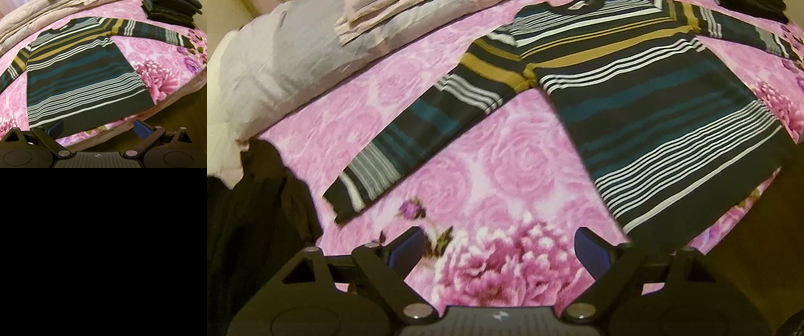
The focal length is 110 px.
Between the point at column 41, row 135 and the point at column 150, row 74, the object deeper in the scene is the point at column 150, row 74.
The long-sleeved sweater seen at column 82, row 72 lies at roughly 15.8 in from the camera.
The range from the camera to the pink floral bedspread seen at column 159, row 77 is 14.5 in.
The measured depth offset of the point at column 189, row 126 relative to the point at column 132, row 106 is 16.9 in.
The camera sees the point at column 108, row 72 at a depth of 15.5 in.
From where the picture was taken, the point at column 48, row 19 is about 23.0 in away.
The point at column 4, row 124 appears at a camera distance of 12.3 in.
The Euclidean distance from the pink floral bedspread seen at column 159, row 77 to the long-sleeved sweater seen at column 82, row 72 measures 10.7 in.
